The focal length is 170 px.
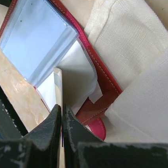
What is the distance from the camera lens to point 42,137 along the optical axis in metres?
0.08

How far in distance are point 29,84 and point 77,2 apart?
126mm

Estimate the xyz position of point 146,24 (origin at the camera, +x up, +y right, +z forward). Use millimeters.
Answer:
(43, 44, 126)

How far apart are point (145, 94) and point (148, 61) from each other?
0.118 ft

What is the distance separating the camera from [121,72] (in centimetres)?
15.4

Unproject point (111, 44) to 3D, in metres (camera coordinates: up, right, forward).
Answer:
(0.035, 0.024, 0.153)

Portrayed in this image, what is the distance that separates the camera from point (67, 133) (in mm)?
85

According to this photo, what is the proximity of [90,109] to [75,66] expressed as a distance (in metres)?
0.04

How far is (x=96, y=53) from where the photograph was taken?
0.15m

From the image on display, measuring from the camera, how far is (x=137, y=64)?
0.489 feet

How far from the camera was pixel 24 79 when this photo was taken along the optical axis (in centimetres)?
21.1

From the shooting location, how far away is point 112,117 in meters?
0.13

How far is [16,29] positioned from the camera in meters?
0.19

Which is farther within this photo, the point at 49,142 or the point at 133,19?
the point at 133,19

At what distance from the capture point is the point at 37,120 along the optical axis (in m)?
0.25

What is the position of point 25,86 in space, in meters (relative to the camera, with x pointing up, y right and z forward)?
(-0.004, -0.083, 0.233)

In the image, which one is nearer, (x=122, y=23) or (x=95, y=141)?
(x=95, y=141)

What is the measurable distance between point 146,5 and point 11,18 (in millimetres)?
144

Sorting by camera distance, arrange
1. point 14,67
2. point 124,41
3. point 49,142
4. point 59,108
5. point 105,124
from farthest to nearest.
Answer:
1. point 14,67
2. point 105,124
3. point 124,41
4. point 59,108
5. point 49,142

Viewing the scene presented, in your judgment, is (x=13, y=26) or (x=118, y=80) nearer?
(x=118, y=80)

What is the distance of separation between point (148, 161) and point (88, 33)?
142 millimetres

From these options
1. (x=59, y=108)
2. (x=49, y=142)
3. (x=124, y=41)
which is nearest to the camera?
(x=49, y=142)

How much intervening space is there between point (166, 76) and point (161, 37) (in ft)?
0.09
